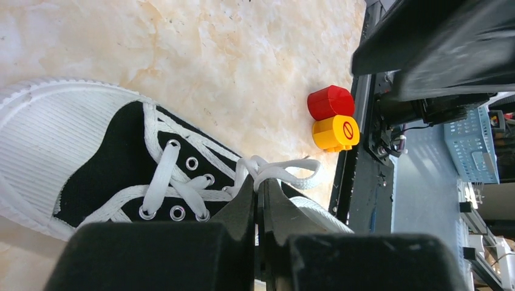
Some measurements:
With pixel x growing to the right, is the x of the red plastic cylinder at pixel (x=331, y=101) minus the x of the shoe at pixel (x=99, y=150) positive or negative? positive
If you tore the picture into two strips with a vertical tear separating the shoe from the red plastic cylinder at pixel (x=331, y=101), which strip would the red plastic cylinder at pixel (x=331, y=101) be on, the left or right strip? right
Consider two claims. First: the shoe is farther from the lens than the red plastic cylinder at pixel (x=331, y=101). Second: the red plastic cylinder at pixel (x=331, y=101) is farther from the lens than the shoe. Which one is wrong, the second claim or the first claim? the first claim
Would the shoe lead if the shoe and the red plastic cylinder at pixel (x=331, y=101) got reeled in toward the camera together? yes
